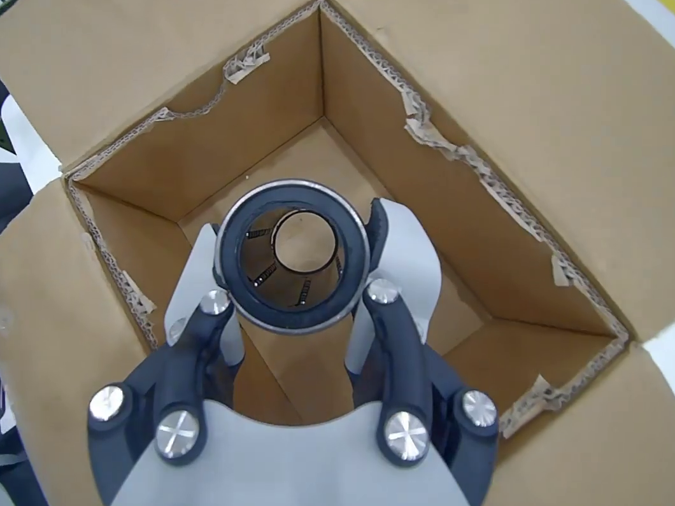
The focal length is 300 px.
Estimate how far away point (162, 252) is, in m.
0.270
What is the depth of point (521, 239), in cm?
18.2
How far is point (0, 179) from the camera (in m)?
0.500
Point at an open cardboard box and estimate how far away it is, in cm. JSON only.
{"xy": [481, 112], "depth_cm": 17.6}
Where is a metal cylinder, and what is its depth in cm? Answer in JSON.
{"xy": [290, 317], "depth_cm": 9.3}
